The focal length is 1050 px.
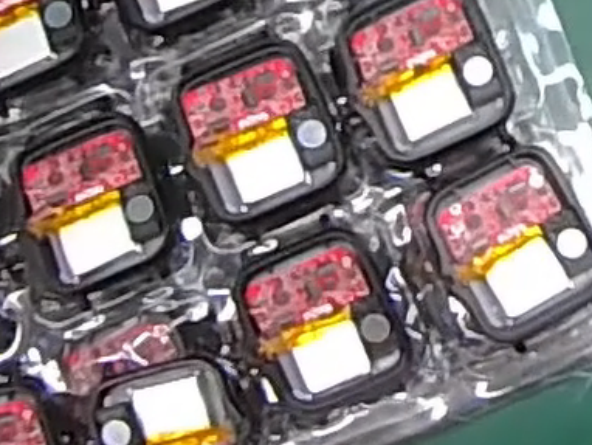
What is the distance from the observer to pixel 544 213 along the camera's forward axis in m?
0.260

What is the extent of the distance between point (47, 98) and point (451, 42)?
0.106m

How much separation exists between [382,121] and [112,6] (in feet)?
0.256

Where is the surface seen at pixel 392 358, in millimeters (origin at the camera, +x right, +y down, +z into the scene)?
(25, 35, 270)

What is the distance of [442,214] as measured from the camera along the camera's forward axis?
0.261 metres

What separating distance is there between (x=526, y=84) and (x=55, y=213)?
12.6 centimetres

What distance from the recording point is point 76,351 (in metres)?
0.287

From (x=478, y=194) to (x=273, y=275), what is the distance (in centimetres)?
5.6

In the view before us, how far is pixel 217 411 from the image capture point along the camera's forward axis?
0.896 ft

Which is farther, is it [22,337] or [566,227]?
[22,337]

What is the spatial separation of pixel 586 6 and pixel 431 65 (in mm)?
81

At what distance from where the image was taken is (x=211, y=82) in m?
0.273

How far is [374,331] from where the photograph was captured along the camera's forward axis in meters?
0.265

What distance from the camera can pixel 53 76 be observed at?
0.918 feet

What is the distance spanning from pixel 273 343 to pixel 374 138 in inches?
2.30

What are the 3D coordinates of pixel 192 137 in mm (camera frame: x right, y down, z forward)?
(-26, -21, 269)

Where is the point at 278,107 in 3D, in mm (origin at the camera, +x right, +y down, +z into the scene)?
(-4, -29, 271)

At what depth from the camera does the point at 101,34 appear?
28.1 centimetres

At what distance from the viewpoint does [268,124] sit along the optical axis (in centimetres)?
27.1
